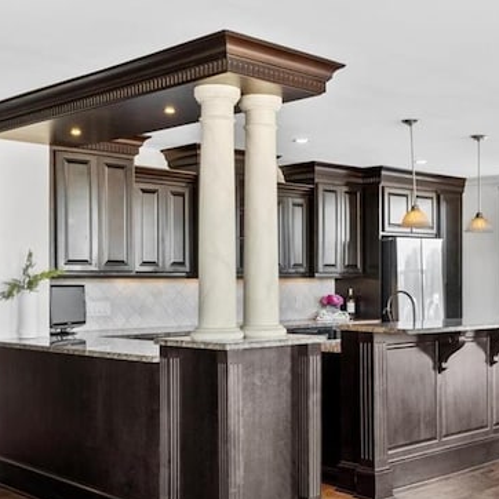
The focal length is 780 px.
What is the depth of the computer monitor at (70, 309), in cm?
574.6
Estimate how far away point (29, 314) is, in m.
5.410
